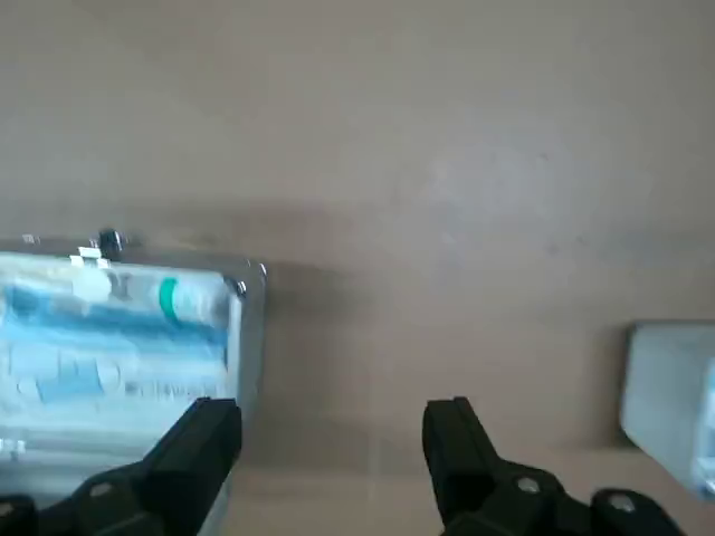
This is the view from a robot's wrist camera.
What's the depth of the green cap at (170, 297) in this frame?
Roughly 0.350 m.

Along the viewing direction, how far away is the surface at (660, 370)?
Its depth is about 0.427 m.

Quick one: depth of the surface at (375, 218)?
The camera is 0.452 m from the surface at (375, 218).

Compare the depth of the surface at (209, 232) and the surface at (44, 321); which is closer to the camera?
The surface at (44, 321).

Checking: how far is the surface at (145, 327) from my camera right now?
Approximately 0.358 m.

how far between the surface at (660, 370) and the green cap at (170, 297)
Looks like 0.467 m.

